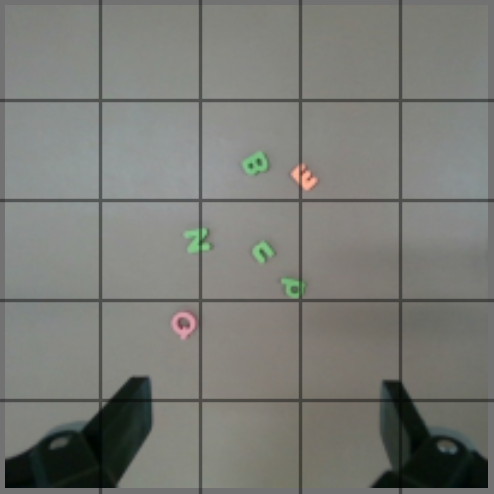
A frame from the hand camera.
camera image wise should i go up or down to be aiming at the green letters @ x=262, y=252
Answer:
up
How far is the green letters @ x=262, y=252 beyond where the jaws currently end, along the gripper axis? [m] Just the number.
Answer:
0.370
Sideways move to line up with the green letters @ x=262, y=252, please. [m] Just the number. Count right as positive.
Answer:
-0.029
